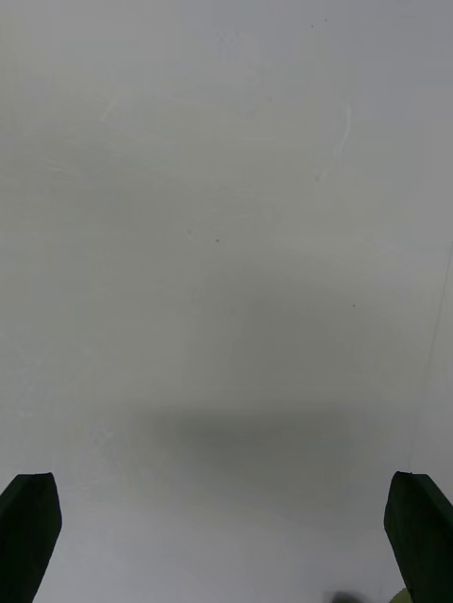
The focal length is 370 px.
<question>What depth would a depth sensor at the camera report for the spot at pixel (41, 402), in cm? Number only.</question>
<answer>18.3</answer>
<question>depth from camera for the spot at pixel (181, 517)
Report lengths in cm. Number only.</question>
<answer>21.9</answer>
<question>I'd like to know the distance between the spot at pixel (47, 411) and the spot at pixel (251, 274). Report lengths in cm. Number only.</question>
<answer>12.3</answer>
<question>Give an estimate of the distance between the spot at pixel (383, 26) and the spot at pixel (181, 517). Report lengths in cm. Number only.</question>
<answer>26.1</answer>
